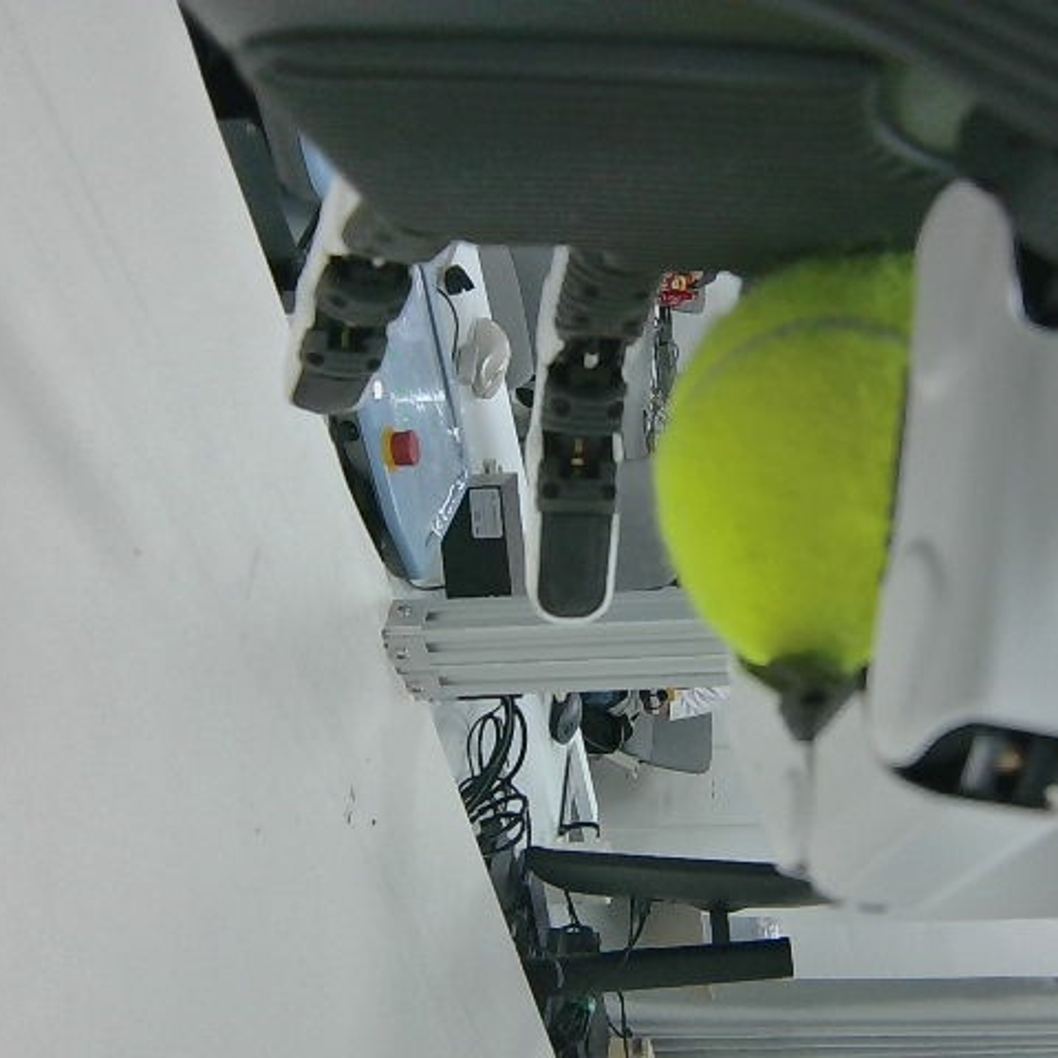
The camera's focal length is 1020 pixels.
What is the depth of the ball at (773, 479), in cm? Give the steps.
True span ≈ 4.5 cm
Edge pixels: (754, 664), (797, 265)
Apparent span = √((797 − 754)² + (664 − 265)²) = 401 px
Distance = focal length × true span / apparent span = 1020 × 4.5 / 401 = 11.4 cm
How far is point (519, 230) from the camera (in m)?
0.104
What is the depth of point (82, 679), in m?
0.353
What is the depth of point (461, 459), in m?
1.032
